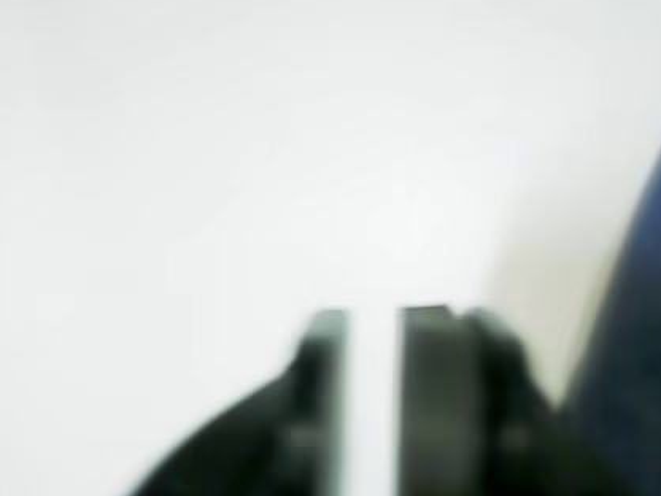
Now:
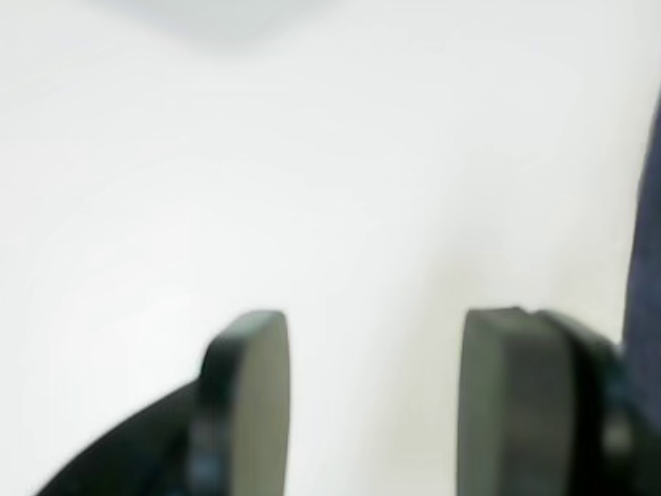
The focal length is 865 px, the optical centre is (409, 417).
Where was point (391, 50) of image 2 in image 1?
out of view
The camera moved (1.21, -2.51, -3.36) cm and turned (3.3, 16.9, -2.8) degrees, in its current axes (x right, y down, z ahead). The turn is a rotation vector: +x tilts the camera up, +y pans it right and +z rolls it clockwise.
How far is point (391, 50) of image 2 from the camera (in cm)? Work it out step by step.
In image 1: out of view, so can't triangulate
Depth by eye ≈ 21.2 cm
